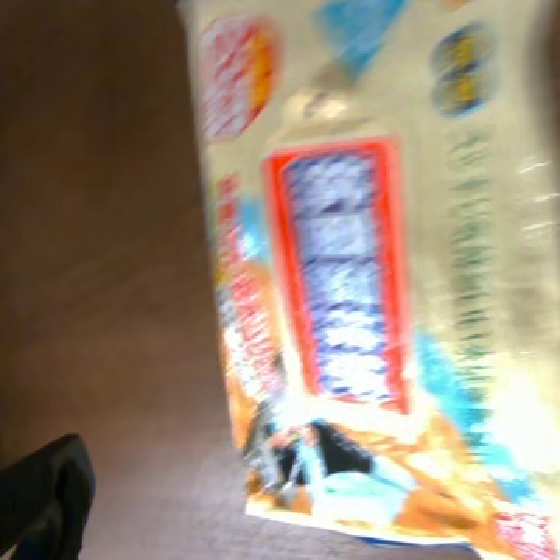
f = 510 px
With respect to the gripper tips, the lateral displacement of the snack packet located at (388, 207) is 1.7 centimetres to the right.
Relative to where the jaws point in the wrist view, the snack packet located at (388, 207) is 1.7 centimetres up.
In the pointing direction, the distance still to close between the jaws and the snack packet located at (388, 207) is 10.0 centimetres.
